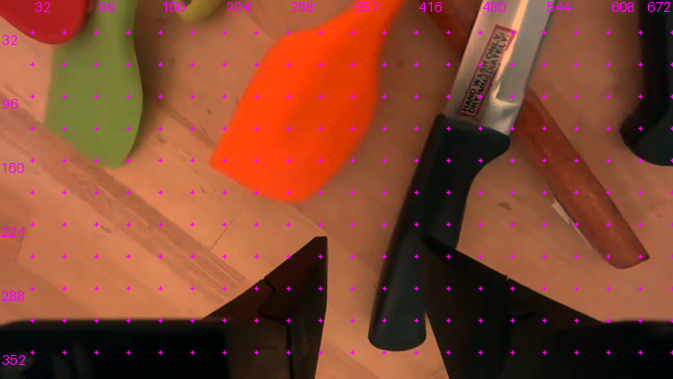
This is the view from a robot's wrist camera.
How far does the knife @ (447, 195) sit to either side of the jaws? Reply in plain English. 1.0 in right, roughly.
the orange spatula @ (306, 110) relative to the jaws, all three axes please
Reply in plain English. Looks like 0.8 in left, 1.7 in up and 0.4 in forward.
